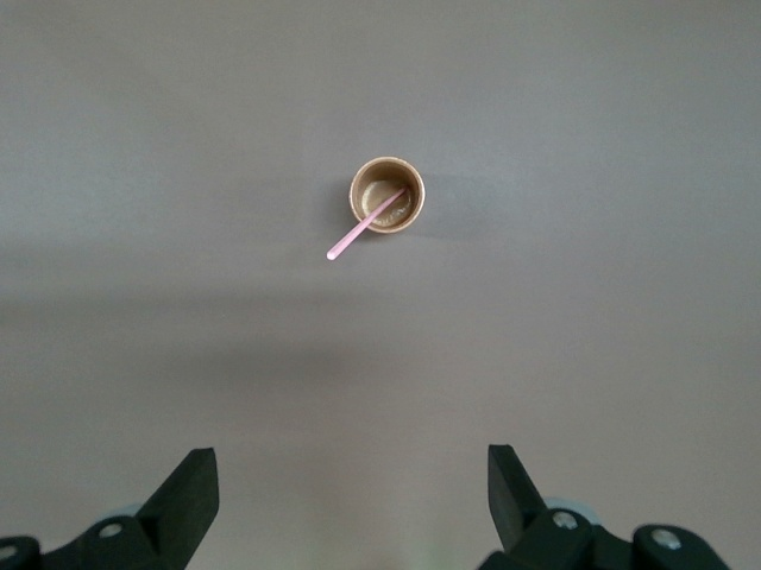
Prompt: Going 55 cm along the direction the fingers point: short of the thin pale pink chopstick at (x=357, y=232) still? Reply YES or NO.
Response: NO.

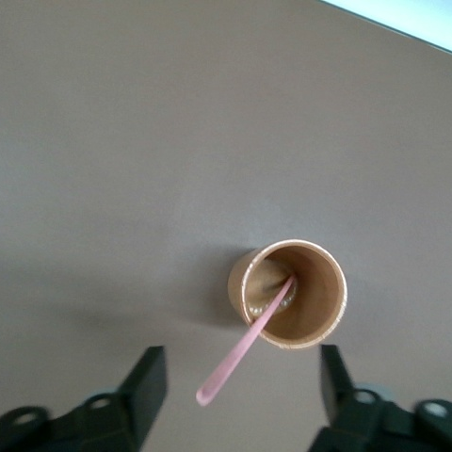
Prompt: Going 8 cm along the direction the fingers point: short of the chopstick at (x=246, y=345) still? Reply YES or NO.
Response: NO.

